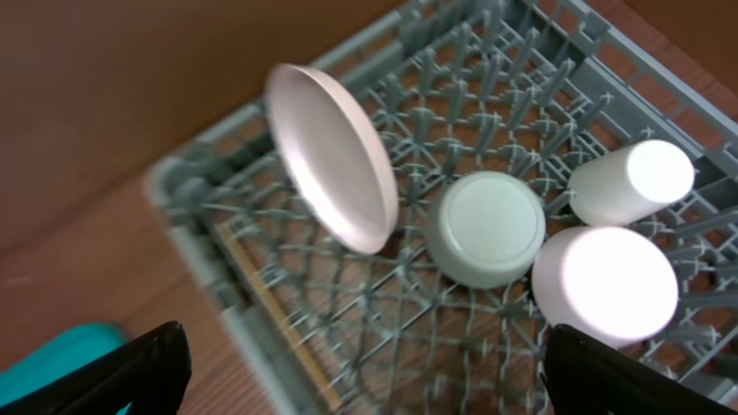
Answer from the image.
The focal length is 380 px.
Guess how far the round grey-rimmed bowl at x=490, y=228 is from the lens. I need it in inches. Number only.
13.5
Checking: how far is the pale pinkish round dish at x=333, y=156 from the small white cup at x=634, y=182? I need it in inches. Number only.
10.4
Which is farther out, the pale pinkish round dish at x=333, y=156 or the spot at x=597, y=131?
spot at x=597, y=131
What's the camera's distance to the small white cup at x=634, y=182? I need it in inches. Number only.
12.4
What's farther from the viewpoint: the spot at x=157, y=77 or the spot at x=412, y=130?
spot at x=412, y=130
